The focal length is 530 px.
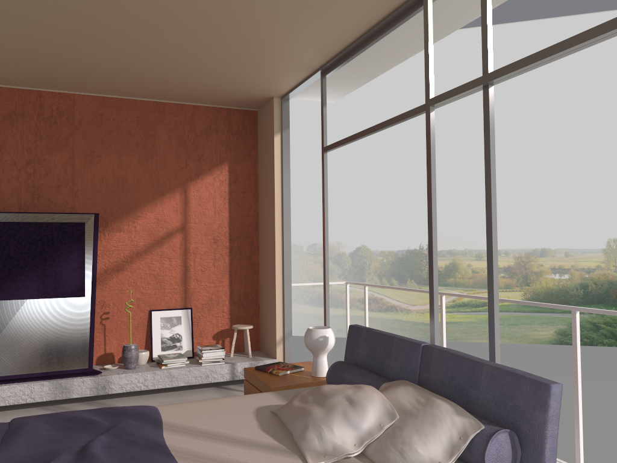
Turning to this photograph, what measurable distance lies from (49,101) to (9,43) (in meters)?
1.29

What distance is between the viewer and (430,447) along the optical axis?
2.15 meters

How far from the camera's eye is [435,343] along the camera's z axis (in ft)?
11.1

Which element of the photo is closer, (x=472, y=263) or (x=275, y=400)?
(x=275, y=400)

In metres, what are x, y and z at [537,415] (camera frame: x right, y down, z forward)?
(0.89, 0.71, 2.07)

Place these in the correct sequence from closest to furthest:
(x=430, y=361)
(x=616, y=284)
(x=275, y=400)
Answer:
1. (x=430, y=361)
2. (x=275, y=400)
3. (x=616, y=284)

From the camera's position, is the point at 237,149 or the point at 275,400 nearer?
the point at 275,400

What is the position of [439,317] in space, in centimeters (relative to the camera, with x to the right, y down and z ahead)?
(534, 350, 2176)

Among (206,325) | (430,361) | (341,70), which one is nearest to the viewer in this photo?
(430,361)

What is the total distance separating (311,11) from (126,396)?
13.3ft

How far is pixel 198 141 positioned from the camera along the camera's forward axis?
20.2 ft

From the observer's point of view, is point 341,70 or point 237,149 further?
point 237,149

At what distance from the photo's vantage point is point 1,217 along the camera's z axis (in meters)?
5.01

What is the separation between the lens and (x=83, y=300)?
5.21m

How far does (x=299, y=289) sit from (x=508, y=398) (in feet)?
70.1

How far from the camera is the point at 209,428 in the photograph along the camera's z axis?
2689 millimetres

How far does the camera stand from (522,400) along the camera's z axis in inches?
84.7

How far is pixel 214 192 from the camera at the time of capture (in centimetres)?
620

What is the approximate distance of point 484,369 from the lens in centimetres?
237

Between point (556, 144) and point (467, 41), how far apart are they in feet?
17.9

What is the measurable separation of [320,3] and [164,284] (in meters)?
3.55

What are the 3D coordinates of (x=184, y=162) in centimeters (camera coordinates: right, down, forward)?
(-142, -79, 608)

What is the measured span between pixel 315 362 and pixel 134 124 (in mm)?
3568
